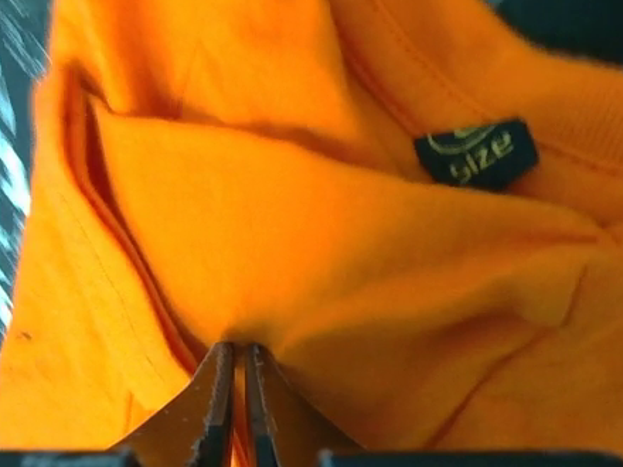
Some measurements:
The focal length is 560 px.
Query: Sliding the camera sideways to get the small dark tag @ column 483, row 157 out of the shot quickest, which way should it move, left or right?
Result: left
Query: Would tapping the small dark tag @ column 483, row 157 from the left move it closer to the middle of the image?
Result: no
